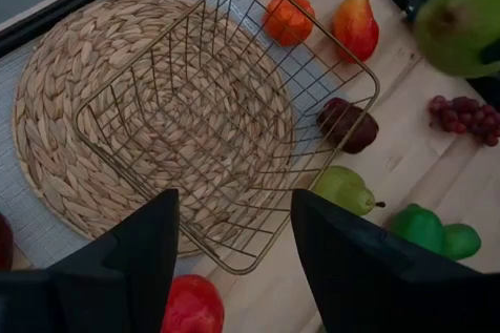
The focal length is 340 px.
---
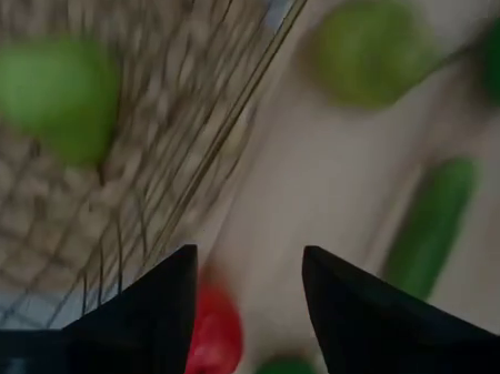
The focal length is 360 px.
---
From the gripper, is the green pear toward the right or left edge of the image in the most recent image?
Left.
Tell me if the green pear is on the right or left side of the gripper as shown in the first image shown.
Right.
